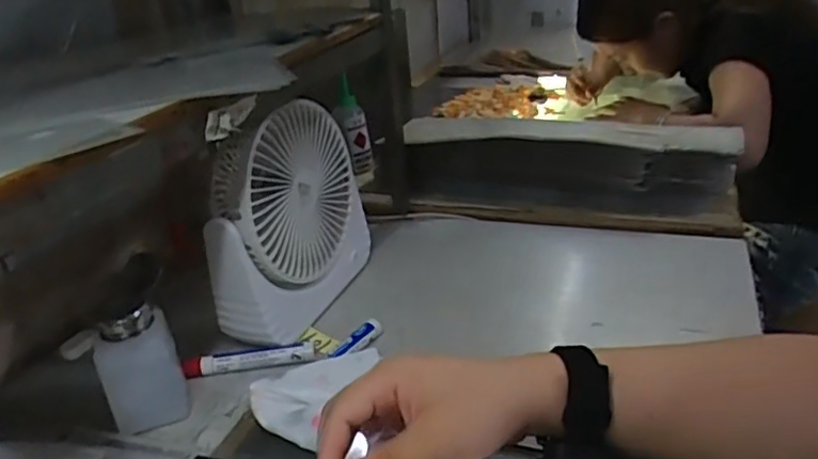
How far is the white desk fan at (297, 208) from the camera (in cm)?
58.6
